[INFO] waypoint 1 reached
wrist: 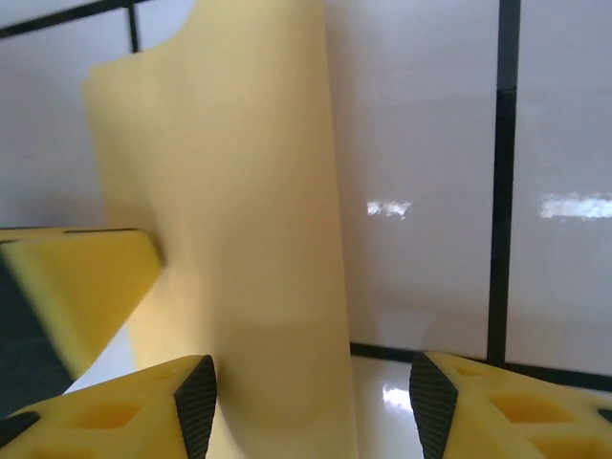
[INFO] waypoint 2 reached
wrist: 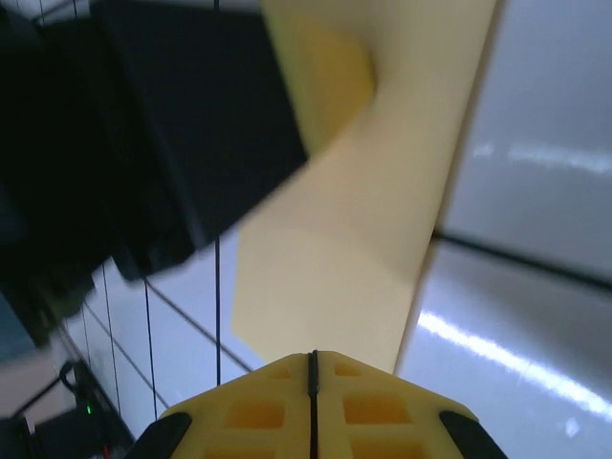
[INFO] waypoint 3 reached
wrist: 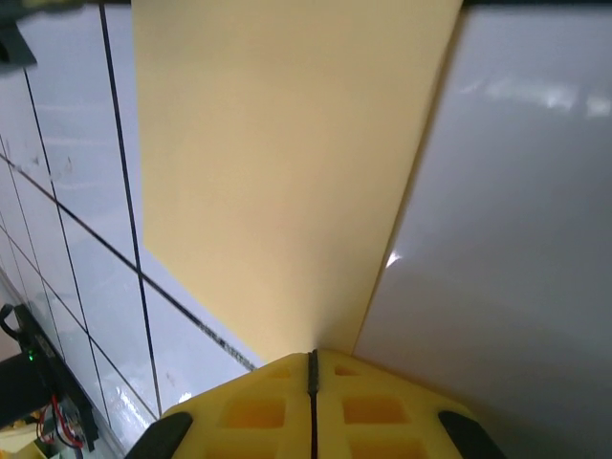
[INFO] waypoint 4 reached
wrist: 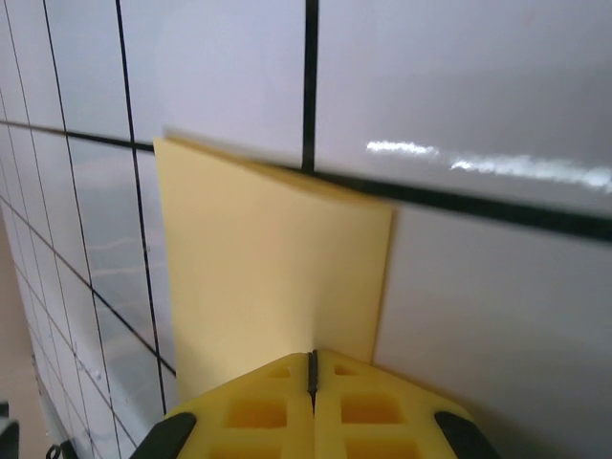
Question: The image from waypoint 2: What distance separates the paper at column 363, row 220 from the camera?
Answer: 5.0 inches

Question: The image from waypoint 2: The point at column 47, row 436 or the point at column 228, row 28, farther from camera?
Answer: The point at column 47, row 436

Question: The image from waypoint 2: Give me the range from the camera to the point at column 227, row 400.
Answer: 2.7 inches

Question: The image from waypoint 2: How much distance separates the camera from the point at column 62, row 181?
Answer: 3.1 inches

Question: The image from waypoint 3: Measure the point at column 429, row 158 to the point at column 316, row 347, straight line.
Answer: 2.2 inches

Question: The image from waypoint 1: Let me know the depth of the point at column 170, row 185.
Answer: 4.5 inches

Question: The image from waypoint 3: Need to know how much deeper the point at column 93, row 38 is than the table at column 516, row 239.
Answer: 2.8 inches

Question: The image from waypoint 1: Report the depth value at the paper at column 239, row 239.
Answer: 4.1 inches

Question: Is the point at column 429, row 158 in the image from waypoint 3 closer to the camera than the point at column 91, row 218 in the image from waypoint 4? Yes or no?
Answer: Yes

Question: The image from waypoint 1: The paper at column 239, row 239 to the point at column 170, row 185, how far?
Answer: 1.2 inches

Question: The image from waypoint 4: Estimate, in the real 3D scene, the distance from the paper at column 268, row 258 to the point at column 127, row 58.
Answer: 3.9 inches

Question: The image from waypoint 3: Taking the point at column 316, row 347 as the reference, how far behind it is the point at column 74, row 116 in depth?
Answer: 2.5 inches

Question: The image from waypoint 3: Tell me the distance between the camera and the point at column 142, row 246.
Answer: 5.9 inches

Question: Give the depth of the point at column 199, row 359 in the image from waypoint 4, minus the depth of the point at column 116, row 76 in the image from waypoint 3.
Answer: 1.0 inches

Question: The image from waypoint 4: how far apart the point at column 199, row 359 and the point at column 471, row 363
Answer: 4.4 inches

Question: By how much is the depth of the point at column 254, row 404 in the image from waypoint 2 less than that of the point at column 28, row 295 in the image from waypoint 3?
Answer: 13.3 inches

